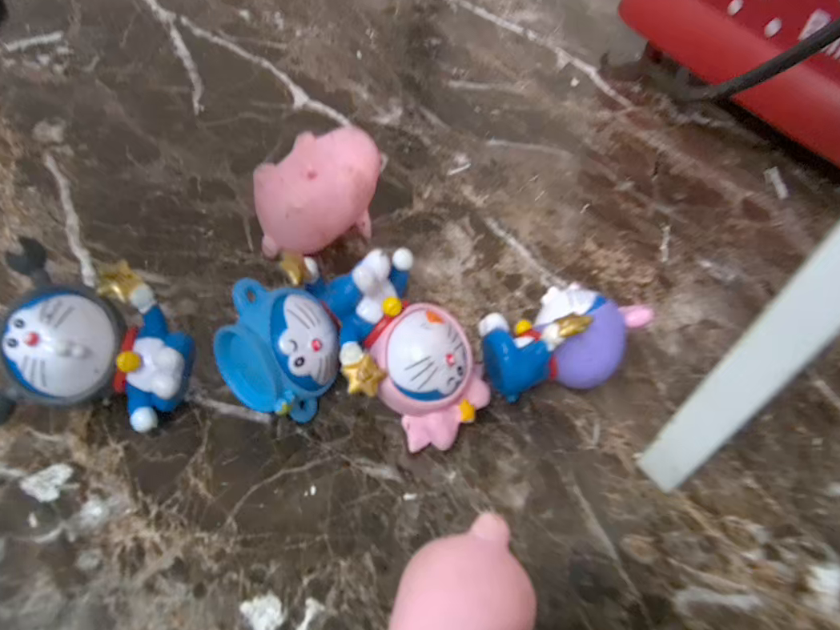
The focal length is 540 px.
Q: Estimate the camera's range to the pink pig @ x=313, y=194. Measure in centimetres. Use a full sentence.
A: The pink pig @ x=313, y=194 appears at a camera distance of 17.5 centimeters.
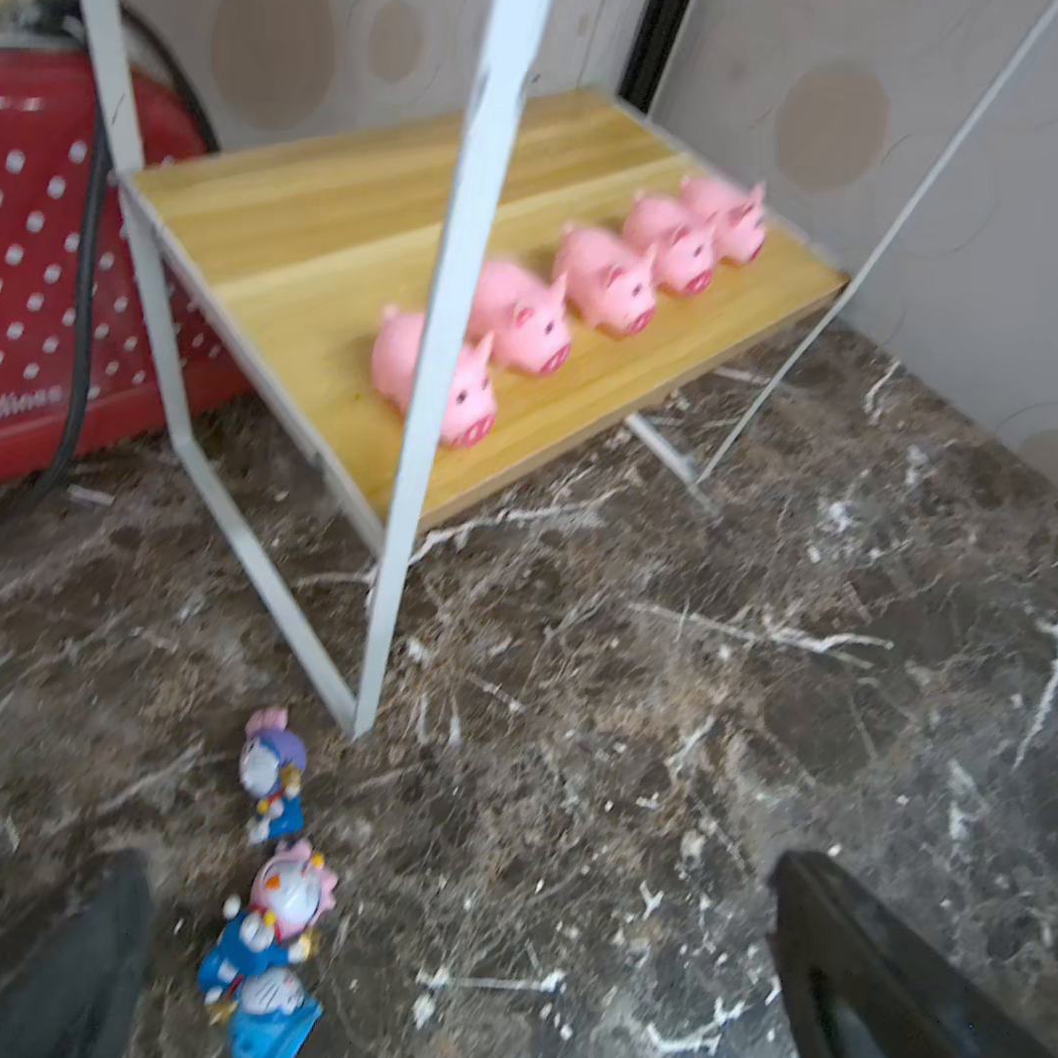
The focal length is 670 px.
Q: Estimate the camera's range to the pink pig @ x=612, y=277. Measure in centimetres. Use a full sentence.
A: The pink pig @ x=612, y=277 appears at a camera distance of 26.0 centimeters.
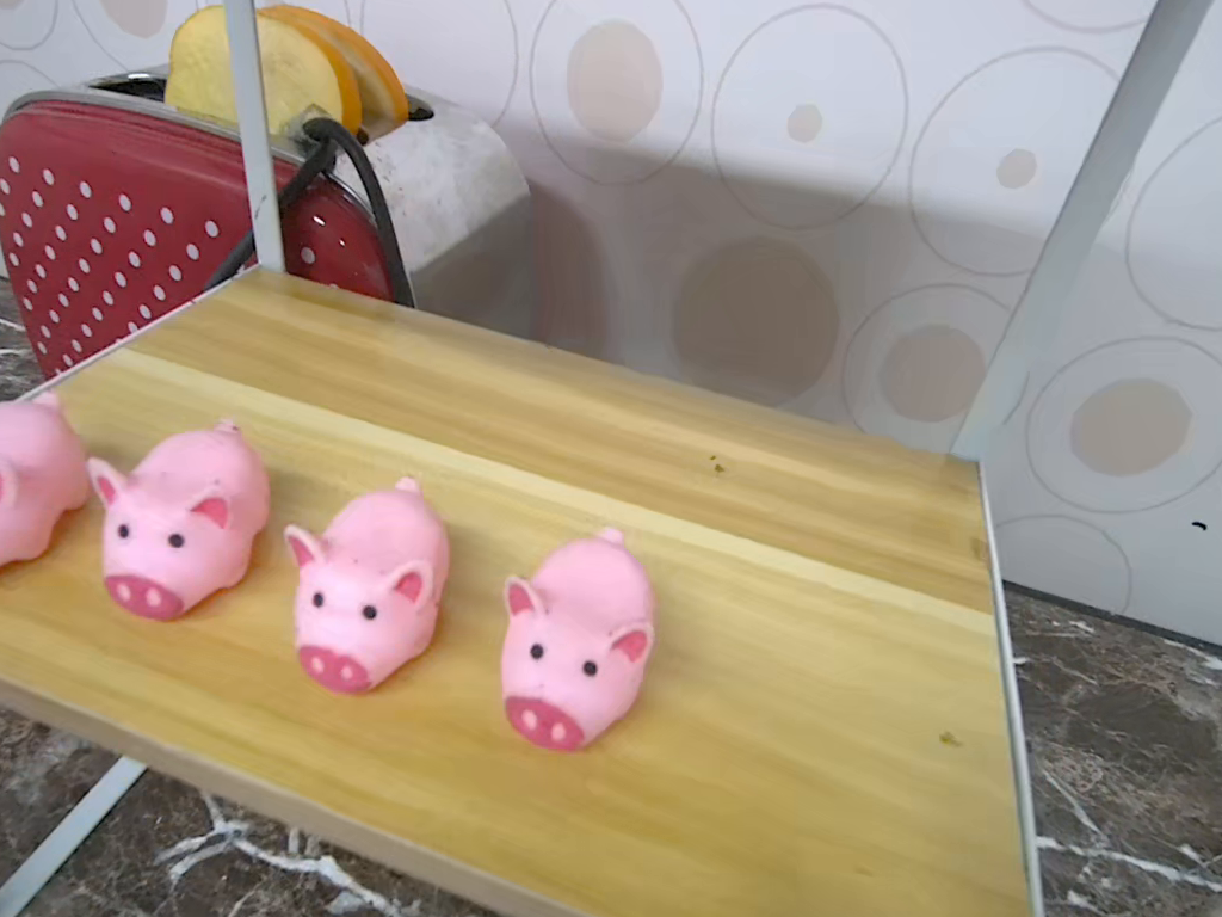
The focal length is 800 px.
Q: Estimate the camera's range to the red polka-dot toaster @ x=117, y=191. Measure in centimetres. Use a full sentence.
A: The red polka-dot toaster @ x=117, y=191 appears at a camera distance of 36.2 centimeters.
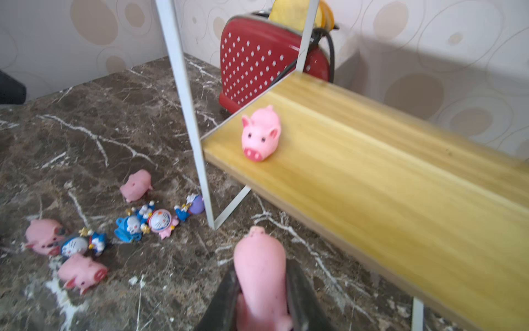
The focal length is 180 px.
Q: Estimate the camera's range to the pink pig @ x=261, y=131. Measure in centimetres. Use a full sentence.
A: The pink pig @ x=261, y=131 appears at a camera distance of 14.4 centimeters.
